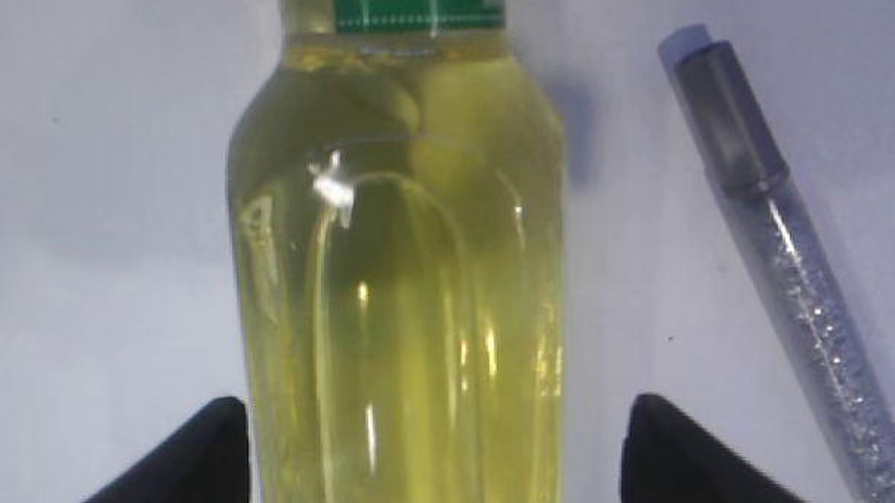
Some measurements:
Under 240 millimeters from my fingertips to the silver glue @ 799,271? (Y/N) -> Y
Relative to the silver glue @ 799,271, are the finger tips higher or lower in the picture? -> In the picture, the finger tips appear lower than the silver glue @ 799,271.
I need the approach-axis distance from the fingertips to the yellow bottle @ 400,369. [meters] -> Still 0.010 meters.
